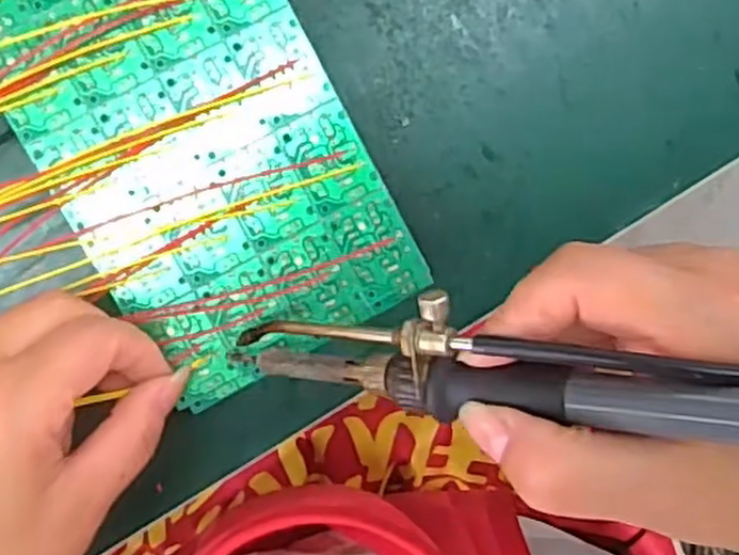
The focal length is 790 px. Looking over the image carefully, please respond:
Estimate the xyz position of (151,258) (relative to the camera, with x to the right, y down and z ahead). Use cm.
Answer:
(-7.7, -0.7, 28.0)

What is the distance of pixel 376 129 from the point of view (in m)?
0.34

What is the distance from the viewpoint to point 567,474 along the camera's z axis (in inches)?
7.94

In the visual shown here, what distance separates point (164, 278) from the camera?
28.0 cm

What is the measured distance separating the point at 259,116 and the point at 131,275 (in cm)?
7.2

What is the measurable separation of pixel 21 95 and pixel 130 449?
0.409ft

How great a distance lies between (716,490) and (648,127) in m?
0.19

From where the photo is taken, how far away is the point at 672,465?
19.9 centimetres

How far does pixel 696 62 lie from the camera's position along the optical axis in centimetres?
34.9

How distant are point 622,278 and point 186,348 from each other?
0.513 ft

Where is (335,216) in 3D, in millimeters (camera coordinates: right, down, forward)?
(-12, -22, 284)

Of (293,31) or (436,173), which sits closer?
(293,31)

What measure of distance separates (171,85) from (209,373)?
0.10 metres

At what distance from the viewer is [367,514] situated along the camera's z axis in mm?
247

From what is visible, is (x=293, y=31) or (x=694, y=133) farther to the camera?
(x=694, y=133)

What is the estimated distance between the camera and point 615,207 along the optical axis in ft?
1.14

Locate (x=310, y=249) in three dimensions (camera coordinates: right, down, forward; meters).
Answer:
(-0.021, -0.010, 0.284)

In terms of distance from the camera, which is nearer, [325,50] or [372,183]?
[372,183]

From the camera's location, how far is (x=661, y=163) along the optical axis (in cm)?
34.9

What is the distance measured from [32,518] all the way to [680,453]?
0.17m

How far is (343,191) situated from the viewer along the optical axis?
11.13 inches
